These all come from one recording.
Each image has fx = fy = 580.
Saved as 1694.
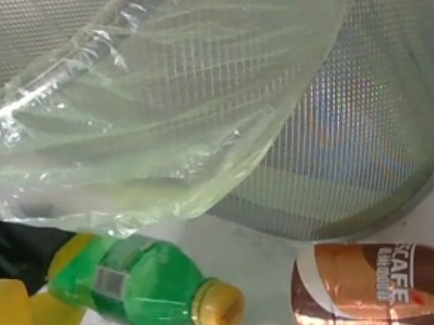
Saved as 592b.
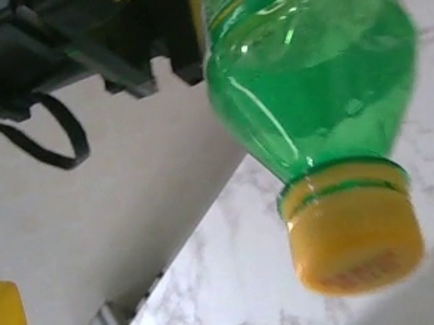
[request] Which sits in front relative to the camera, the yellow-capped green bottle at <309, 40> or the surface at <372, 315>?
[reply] The yellow-capped green bottle at <309, 40>
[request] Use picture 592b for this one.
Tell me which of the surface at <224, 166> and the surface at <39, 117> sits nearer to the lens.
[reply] The surface at <39, 117>
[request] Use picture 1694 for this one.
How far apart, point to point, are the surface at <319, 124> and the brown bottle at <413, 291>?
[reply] 11.7 centimeters
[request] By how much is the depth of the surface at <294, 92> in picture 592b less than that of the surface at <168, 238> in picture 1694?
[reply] 38.0 centimeters
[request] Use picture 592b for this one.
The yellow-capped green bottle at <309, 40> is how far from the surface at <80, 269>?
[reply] 67.9 centimeters
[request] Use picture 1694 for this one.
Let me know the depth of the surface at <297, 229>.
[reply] 37.2 centimeters
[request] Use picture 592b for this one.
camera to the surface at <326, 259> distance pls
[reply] 12.4 centimeters
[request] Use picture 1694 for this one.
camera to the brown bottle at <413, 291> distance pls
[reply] 32.0 centimeters
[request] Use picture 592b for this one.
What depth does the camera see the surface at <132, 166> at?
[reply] 75.8 centimeters
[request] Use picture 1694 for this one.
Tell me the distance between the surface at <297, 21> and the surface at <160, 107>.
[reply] 5.9 centimeters
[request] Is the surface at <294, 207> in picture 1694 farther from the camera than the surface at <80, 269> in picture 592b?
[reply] No
